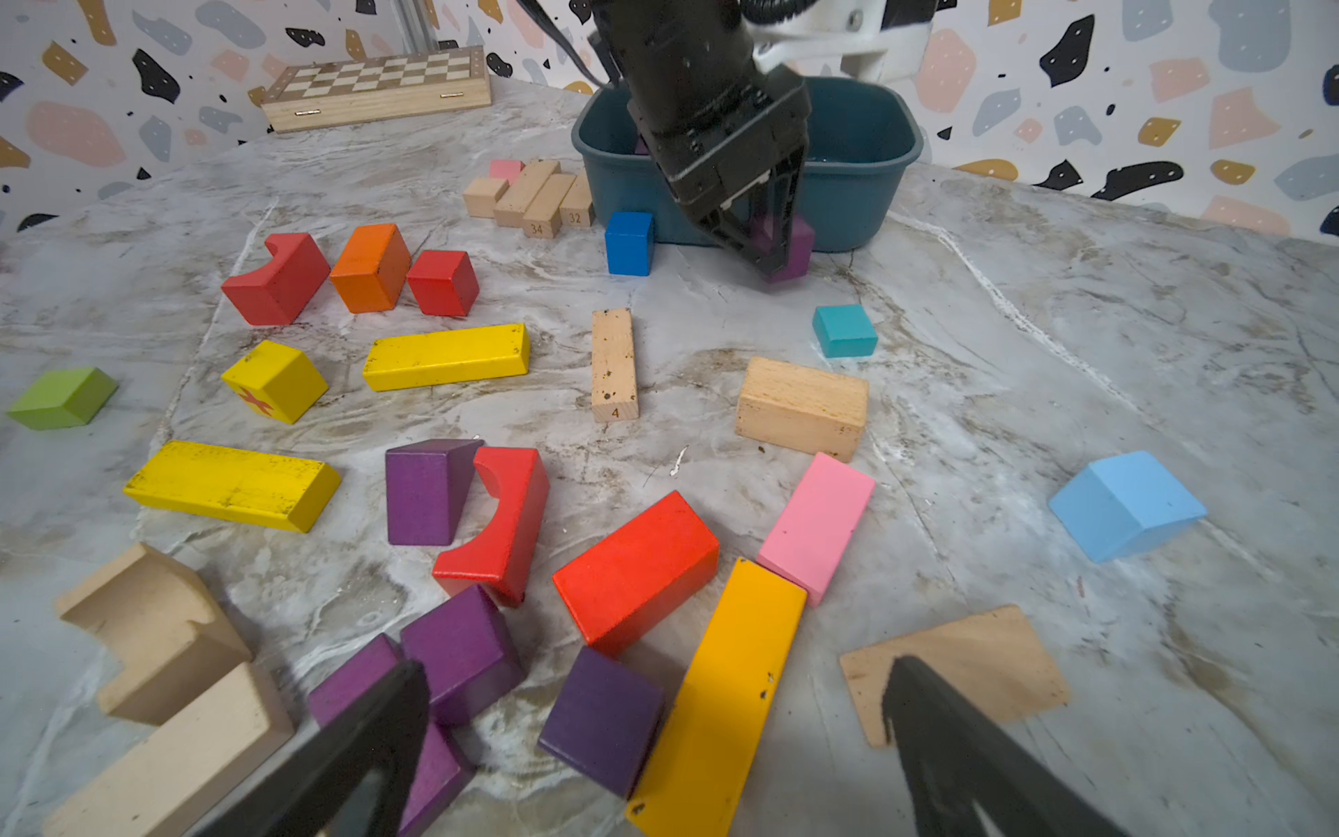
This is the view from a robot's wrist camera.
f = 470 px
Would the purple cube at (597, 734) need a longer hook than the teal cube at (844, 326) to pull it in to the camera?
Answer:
no
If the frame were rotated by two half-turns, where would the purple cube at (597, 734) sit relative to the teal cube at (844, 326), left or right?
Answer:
left
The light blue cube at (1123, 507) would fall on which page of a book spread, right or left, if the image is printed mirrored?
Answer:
left
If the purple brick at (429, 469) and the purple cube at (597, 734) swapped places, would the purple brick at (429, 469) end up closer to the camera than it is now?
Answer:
yes
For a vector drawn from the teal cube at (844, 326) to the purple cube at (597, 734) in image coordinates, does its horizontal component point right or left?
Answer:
left
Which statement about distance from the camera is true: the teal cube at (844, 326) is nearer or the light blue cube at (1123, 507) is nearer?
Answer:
the light blue cube is nearer
